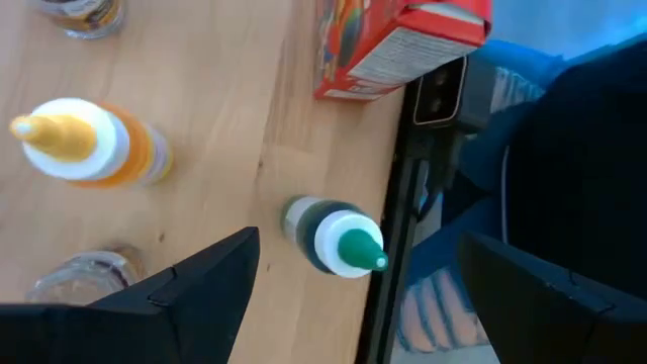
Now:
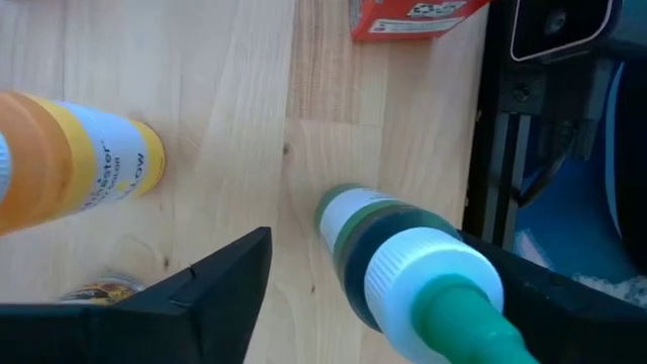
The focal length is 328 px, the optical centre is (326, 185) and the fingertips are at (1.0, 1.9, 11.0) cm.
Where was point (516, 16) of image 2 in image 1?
[418, 98]
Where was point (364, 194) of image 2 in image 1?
[313, 199]
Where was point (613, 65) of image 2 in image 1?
[462, 135]
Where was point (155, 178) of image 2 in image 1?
[164, 174]
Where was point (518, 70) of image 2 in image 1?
[420, 130]
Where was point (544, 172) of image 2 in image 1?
[429, 196]
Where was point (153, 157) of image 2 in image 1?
[165, 158]
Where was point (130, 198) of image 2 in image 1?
[141, 187]
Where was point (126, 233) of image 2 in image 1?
[134, 212]
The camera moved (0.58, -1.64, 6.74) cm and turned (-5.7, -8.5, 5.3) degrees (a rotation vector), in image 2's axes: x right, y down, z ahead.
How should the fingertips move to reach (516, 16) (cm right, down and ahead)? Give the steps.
In image 1: (418, 98)
Lens distortion: small
With the camera's turn undone = (418, 98) rotated by (5.7, 8.5, -5.3) degrees = (466, 45)
Disparity in x = 466 - 516 = -50 px
Pixels from centre = 466 - 326 = 140 px
Depth = (focal length × move right - pixels from centre × move ahead) / disparity = (328 × 0.58 - 140 × 6.74) / (-50) = (190.24 - 943.6) / (-50) = -753.36 / (-50) = 15.1 cm
Right of the camera = (x - centre x) × depth / focal length = (516 - 326) × 15.1 / 328 = 8.7 cm
Down from the camera = (y - centre y) × depth / focal length = (16 - 185) × 15.1 / 328 = -7.8 cm
From the fingertips = (right, down, depth) - fingertips = (8.7, -7.8, 15.1) - (1.0, 1.9, 11.0) = (7.7, -9.7, 4.1) cm
Would the fingertips close on that exact spot? no
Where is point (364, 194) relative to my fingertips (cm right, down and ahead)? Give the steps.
In image 1: (313, 199)
Lens distortion: small
With the camera's turn undone = (313, 199) rotated by (5.7, 8.5, -5.3) degrees = (362, 165)
Disparity in y = 165 - 194 = -29 px
Pixels from centre = 165 - 185 = -20 px
Depth = (focal length × move down - pixels from centre × move ahead) / disparity = (328 × (-1.64) - (-20) × 6.74) / (-29) = (-537.92 - (-134.8)) / (-29) = -403.12 / (-29) = 13.9 cm
Right of the camera = (x - centre x) × depth / focal length = (364 - 326) × 13.9 / 328 = 1.6 cm
Down from the camera = (y - centre y) × depth / focal length = (194 - 185) × 13.9 / 328 = 0.4 cm
From the fingertips = (right, down, depth) - fingertips = (1.6, 0.4, 13.9) - (1.0, 1.9, 11.0) = (0.6, -1.5, 2.9) cm
Would the fingertips close on that exact spot? no
